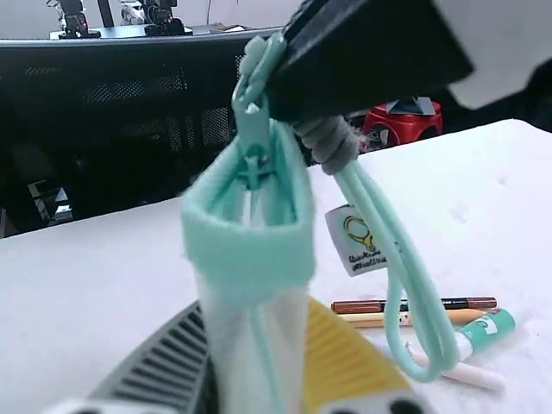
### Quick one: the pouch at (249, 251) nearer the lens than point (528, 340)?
yes

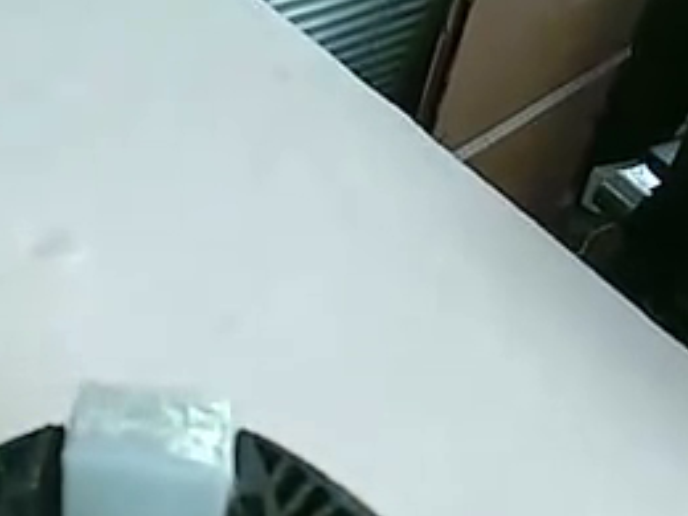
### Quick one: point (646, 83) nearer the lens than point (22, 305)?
no

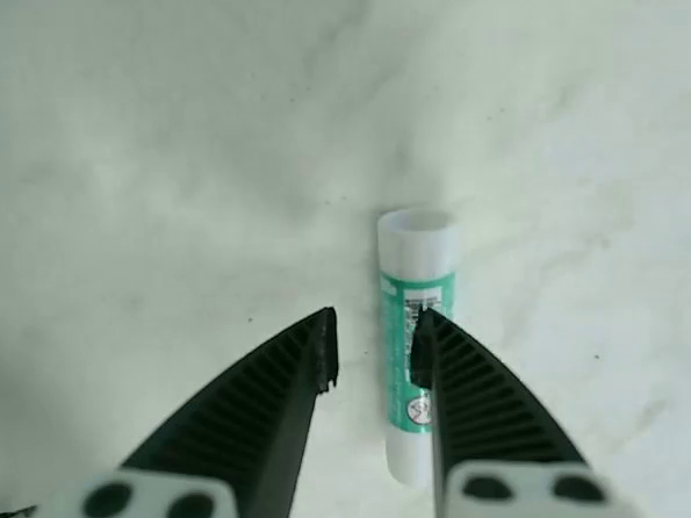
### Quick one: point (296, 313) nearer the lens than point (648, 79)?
no

